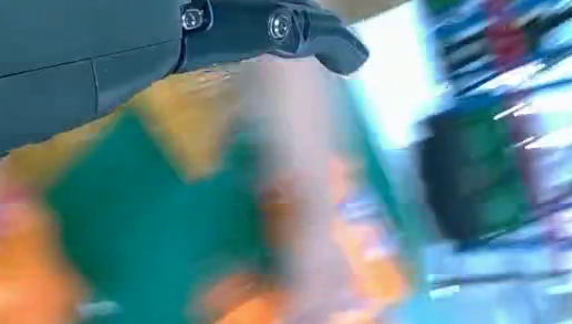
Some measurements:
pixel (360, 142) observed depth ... 70.3 cm
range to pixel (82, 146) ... 30.3 cm
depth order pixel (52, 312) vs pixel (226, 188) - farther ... pixel (226, 188)
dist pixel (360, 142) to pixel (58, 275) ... 50.6 cm
